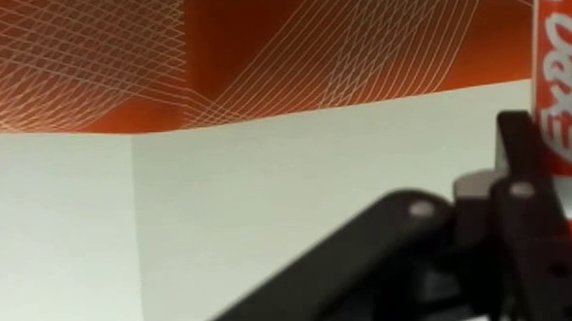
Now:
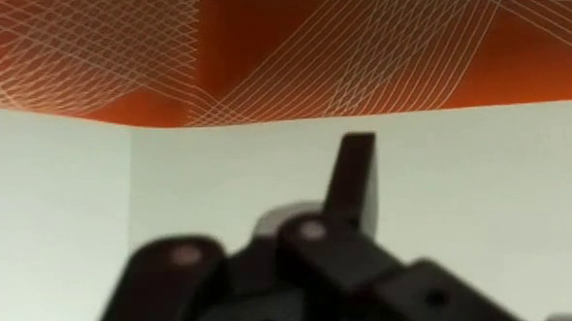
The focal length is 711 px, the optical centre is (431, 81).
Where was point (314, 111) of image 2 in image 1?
[309, 103]
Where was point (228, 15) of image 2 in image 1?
[213, 14]
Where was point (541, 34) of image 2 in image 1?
[530, 11]
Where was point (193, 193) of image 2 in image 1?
[196, 192]
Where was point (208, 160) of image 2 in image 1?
[209, 158]
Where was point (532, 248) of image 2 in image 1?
hidden
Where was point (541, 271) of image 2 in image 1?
hidden
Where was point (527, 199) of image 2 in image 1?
hidden
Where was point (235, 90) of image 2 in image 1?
[227, 90]
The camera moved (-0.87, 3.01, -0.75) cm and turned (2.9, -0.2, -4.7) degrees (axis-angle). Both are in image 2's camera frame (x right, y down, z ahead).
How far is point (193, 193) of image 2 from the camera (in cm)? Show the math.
In image 1: (196, 192)
Lens distortion: small
Without the rotation = (196, 192) rotated by (-2.9, 0.2, 4.7) degrees = (187, 209)
Shift in y = 209 - 193 = 16 px
Pixels from centre = 209 - 81 = 128 px
Depth = (focal length · move down - pixels from centre · move ahead) / shift = (711 · 3.01 - 128 · (-0.75)) / 16 = (2140.11 - (-96)) / 16 = 2236.11 / 16 = 139.8 cm
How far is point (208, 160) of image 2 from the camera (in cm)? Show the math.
In image 1: (209, 158)
Lens distortion: small
Without the rotation = (209, 158) rotated by (-2.9, 0.2, 4.7) degrees = (203, 176)
Shift in y = 176 - 160 = 16 px
Pixels from centre = 176 - 81 = 95 px
Depth = (focal length · move down - pixels from centre · move ahead) / shift = (711 · 3.01 - 95 · (-0.75)) / 16 = (2140.11 - (-71.25)) / 16 = 2211.36 / 16 = 138.2 cm
